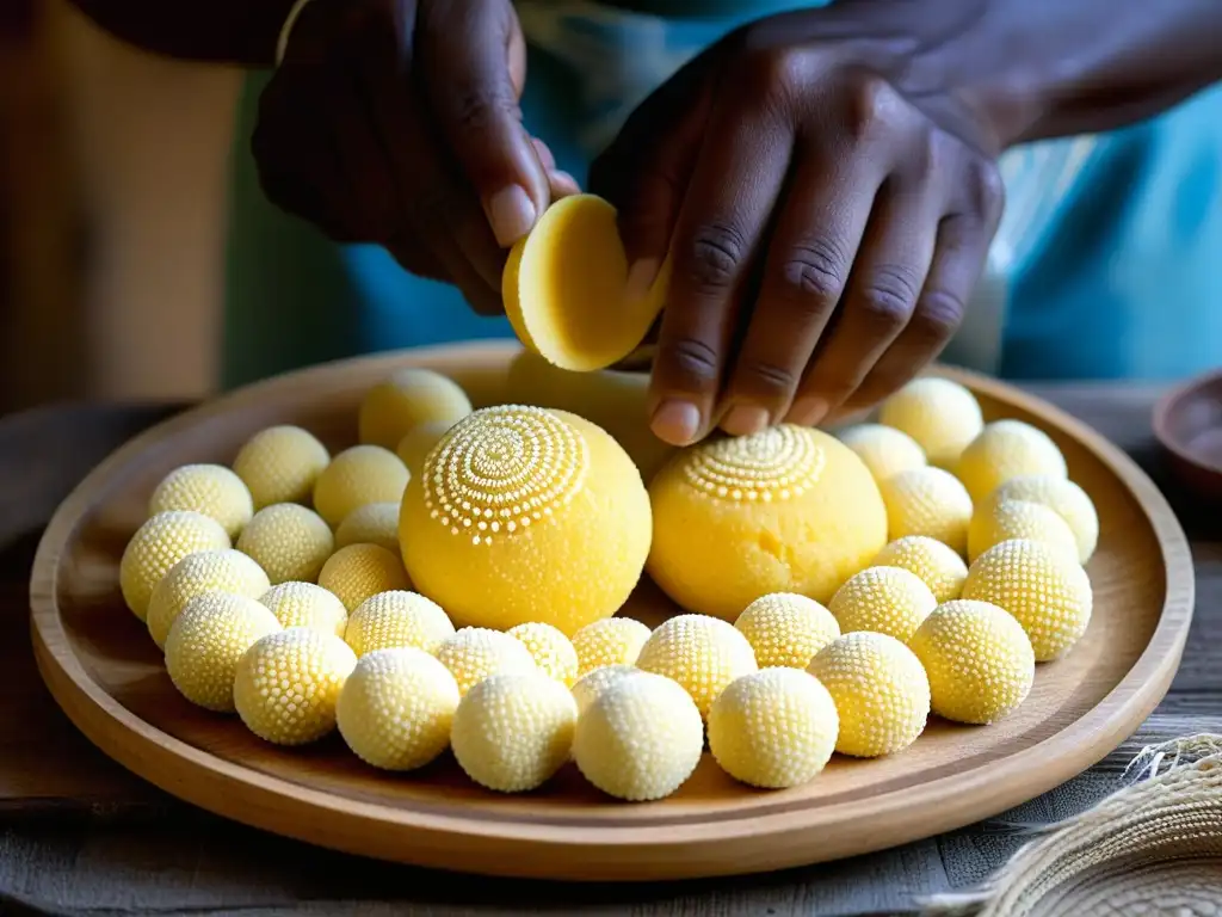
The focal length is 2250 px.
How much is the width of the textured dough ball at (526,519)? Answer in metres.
approximately 0.07 meters
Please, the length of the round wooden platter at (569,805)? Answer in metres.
approximately 0.30 meters
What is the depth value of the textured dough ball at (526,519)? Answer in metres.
approximately 0.64 meters
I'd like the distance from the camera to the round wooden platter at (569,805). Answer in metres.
approximately 0.58 meters
